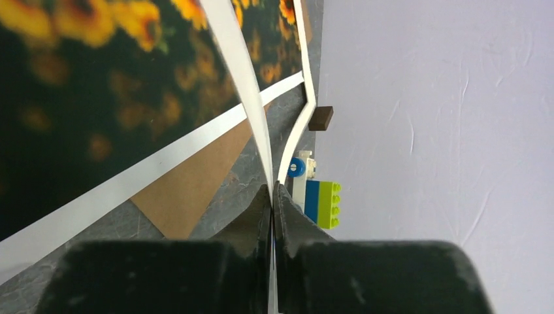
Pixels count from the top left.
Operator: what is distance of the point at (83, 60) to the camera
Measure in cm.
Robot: 15.1
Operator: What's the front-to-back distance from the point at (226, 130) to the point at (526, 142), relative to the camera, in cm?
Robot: 15.5
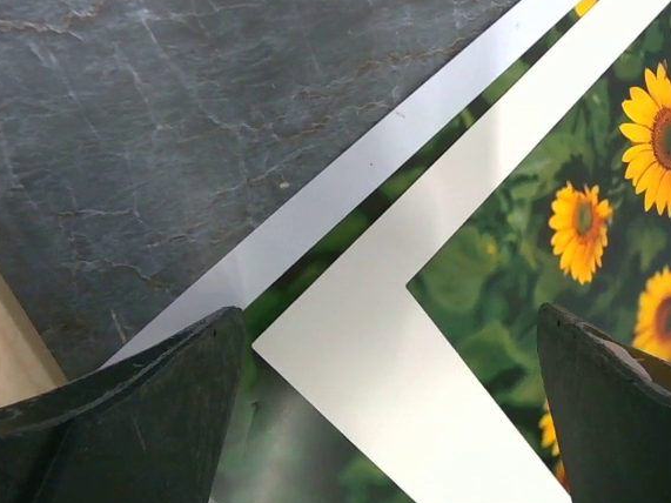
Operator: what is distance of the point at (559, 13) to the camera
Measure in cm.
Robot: 19.2
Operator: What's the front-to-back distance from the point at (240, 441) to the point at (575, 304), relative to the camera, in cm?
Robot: 5.4
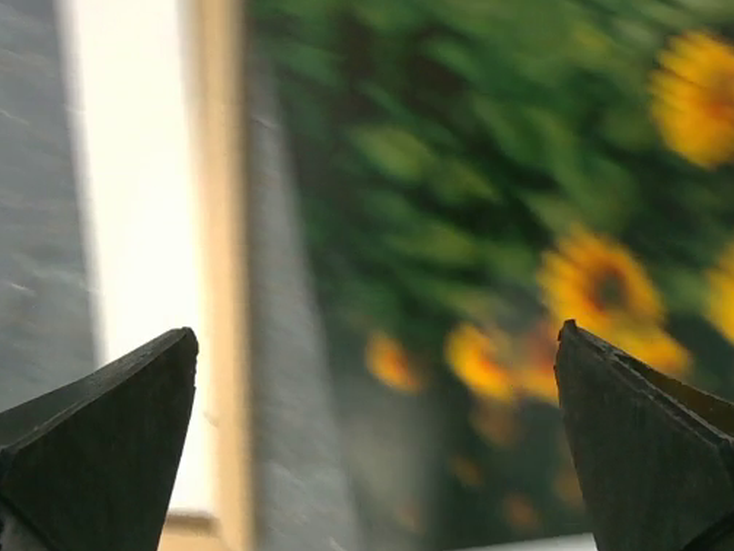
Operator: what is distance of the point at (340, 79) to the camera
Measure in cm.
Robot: 25.2
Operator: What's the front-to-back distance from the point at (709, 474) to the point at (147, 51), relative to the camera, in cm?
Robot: 17.8
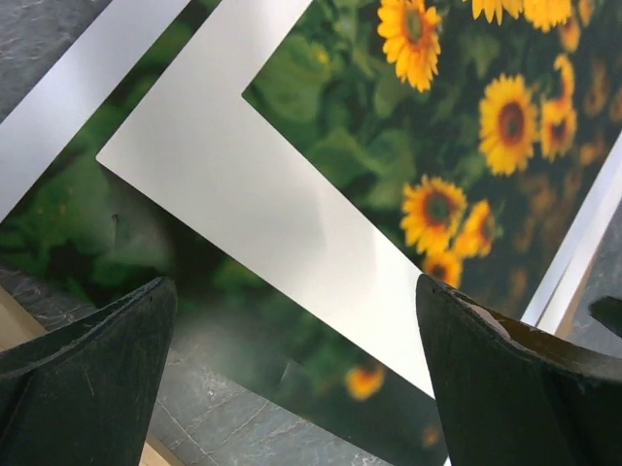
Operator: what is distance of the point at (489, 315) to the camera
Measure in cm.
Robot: 10.7
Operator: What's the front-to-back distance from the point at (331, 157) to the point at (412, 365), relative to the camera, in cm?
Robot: 4.8
